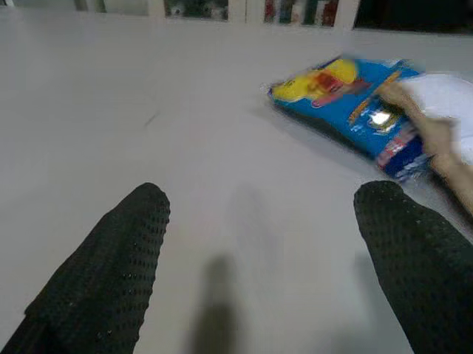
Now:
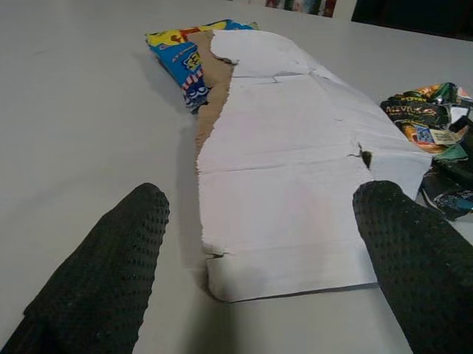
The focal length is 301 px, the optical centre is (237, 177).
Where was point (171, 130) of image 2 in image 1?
hidden
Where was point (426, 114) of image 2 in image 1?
out of view
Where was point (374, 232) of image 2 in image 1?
on the gripper
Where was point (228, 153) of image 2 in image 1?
out of view
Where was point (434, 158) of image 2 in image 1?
out of view
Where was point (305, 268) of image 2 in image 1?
out of view
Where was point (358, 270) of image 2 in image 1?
out of view
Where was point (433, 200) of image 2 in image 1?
out of view
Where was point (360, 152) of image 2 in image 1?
out of view
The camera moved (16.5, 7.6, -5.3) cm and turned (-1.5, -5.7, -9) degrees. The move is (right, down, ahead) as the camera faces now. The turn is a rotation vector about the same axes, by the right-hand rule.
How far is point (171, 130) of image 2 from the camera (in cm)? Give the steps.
Match in image 1: hidden, so can't triangulate
Depth by eye ~ 21.3 cm
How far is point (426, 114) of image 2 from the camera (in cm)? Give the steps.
Match in image 1: out of view, so can't triangulate
Depth by eye ~ 22.2 cm
